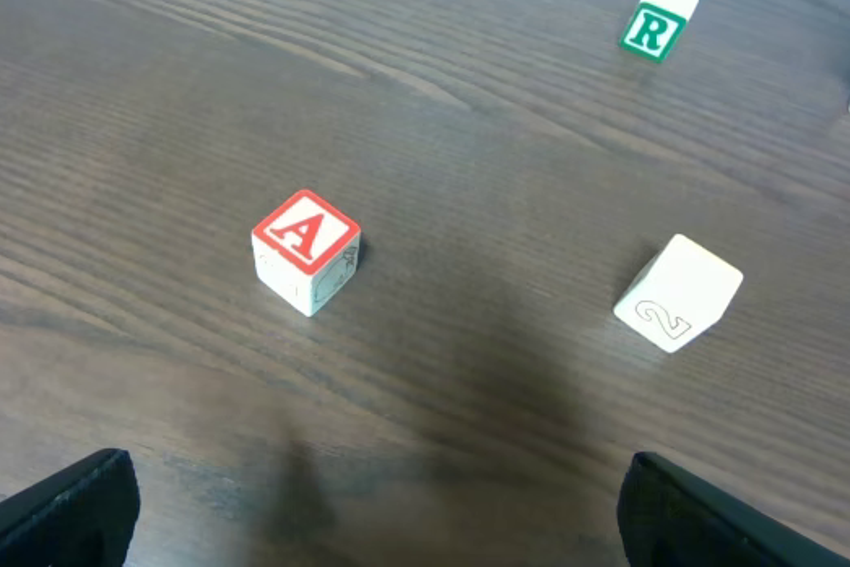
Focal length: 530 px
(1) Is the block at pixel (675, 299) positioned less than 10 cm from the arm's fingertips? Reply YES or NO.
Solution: NO
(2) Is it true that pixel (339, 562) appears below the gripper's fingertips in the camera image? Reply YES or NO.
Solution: YES
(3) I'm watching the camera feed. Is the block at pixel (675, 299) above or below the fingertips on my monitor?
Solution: above
